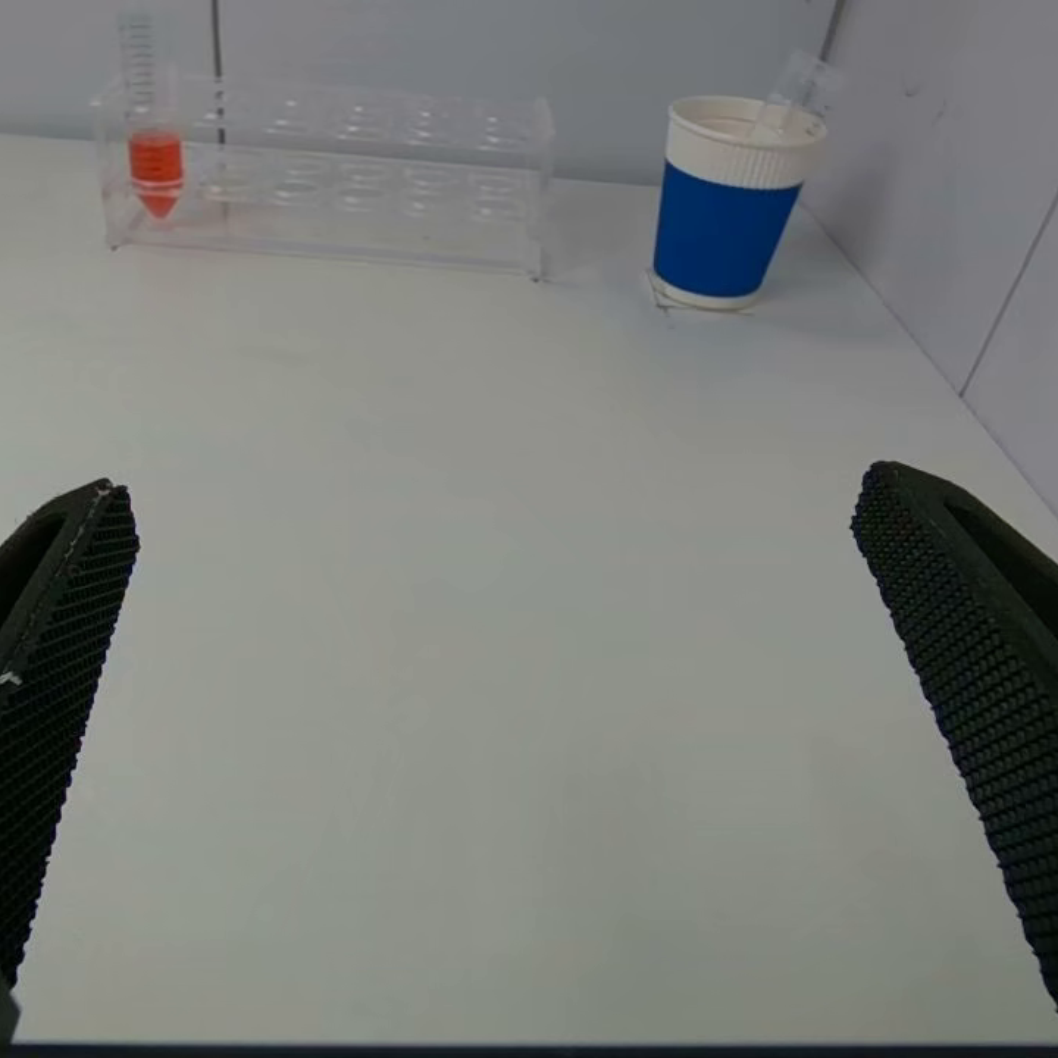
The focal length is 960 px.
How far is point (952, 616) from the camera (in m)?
0.10
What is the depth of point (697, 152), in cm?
45.8
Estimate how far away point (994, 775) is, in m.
0.09
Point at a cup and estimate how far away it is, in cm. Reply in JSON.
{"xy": [738, 166], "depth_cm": 45.4}
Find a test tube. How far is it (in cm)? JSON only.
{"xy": [156, 144], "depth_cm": 49.8}
